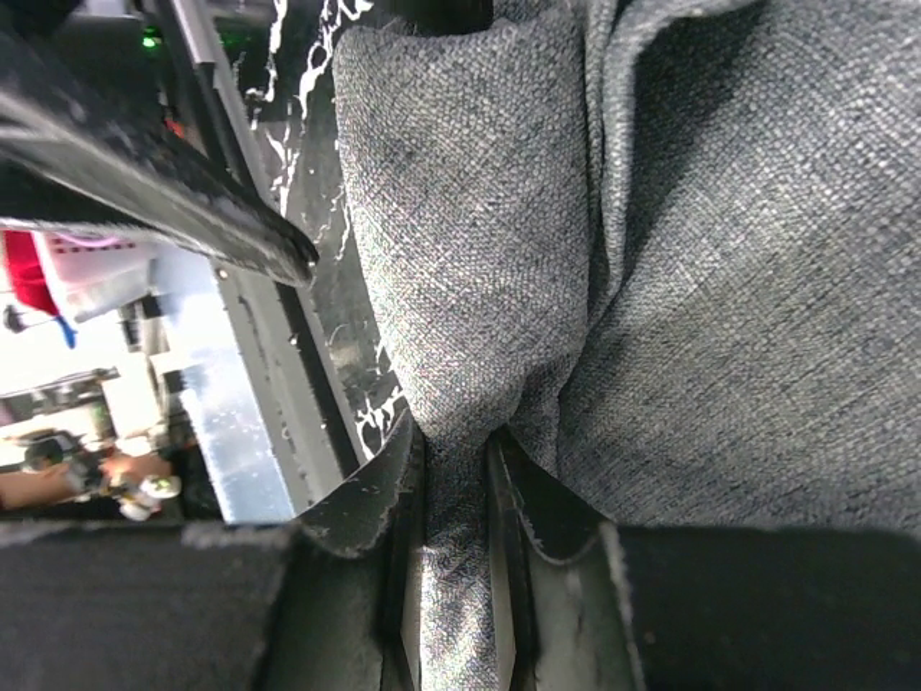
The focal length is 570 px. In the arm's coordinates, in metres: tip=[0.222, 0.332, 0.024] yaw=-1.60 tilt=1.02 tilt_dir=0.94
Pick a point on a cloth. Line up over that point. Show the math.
Cloth: pixel (638, 215)
Going straight down, the gripper lands at: (512, 406)
Offset right in the image ~ 0.037 m
Offset up in the image ~ 0.057 m
Image right, in the arm's axes = (cos(yaw), sin(yaw)) = (cos(-1.60), sin(-1.60)) = (-0.029, -1.000)
Image up, in the arm's axes = (-sin(yaw), cos(yaw)) = (1.000, -0.029)
Move = offset right * image right + offset up * image up = 0.037 * (-0.029, -1.000) + 0.057 * (1.000, -0.029) = (0.056, -0.039) m
New position = tip + move = (0.222, 0.332) + (0.056, -0.039) = (0.278, 0.293) m
Length of the move = sqrt(0.056**2 + (-0.039)**2) = 0.068 m
Lined up already (within 0.02 m)? 0.068 >= 0.02, so no
